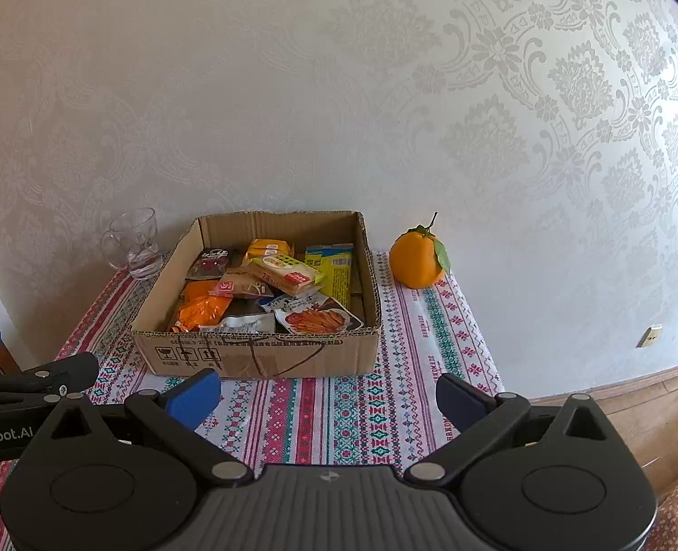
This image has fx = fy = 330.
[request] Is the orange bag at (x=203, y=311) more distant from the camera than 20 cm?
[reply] Yes
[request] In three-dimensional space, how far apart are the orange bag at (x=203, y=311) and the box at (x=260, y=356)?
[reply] 11.5 cm
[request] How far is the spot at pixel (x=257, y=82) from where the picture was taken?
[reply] 40.2 cm
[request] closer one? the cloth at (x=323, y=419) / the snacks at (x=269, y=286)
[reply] The cloth
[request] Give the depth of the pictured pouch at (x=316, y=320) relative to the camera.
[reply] 35.9 cm
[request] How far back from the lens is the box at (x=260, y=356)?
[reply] 30.3 cm
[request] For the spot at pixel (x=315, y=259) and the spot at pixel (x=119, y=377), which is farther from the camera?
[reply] The spot at pixel (x=315, y=259)
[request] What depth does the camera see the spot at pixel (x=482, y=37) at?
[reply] 36.3 cm
